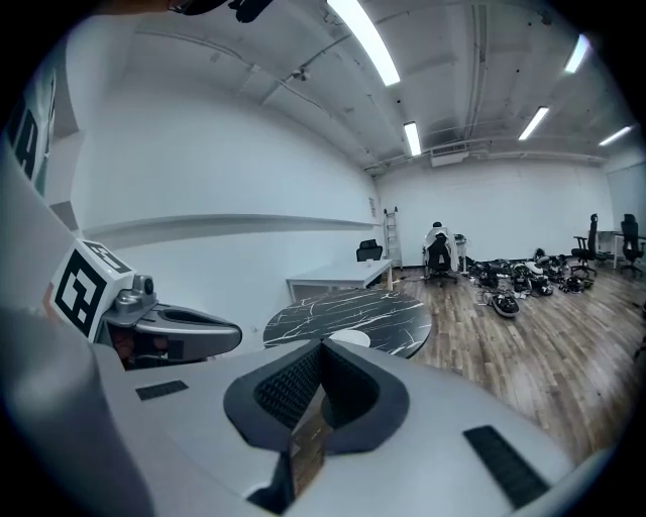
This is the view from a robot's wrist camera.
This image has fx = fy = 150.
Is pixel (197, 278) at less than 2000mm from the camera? yes
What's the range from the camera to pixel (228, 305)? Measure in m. 1.226m
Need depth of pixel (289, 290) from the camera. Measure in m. 1.799m
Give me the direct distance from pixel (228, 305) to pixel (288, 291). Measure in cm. 70.8cm
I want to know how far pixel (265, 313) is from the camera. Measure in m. 1.528m
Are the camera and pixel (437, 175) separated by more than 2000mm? yes
